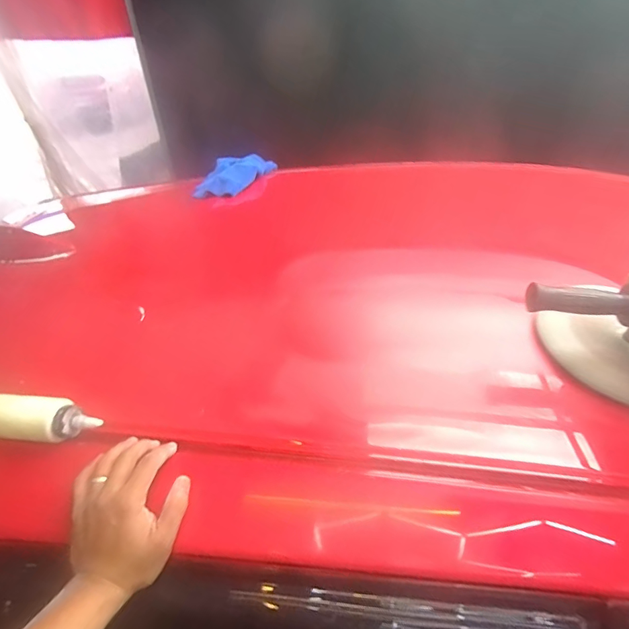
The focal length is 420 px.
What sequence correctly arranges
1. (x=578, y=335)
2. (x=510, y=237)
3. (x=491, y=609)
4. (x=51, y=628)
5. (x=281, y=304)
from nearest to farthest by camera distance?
(x=51, y=628), (x=491, y=609), (x=578, y=335), (x=281, y=304), (x=510, y=237)

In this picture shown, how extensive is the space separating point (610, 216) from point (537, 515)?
1.077 meters

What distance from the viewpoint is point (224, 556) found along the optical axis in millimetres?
466

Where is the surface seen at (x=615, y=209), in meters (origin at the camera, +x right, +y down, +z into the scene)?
(0.861, -0.300, 1.212)

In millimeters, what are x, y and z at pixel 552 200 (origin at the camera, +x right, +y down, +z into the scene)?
(690, -331, 1233)

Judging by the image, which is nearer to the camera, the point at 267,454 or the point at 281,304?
the point at 267,454

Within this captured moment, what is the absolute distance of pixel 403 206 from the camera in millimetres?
1296

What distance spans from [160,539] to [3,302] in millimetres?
669

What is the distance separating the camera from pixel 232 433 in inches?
20.57

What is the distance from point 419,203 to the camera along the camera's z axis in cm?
128.5

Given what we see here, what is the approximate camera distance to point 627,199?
1.219m

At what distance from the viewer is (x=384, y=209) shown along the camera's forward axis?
4.288 feet

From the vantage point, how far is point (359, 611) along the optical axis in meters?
0.427

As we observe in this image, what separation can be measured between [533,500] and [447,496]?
90 mm

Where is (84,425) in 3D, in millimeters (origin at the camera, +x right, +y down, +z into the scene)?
(-288, 139, 530)

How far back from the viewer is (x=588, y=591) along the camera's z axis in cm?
41.1

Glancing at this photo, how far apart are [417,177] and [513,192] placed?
28.1cm

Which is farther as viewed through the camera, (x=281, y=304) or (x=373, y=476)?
(x=281, y=304)

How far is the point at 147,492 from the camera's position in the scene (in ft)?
1.484

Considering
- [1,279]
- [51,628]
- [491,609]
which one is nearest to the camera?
[51,628]

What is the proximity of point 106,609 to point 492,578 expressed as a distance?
1.251 ft

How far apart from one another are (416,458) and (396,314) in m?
0.308

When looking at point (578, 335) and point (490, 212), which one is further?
point (490, 212)
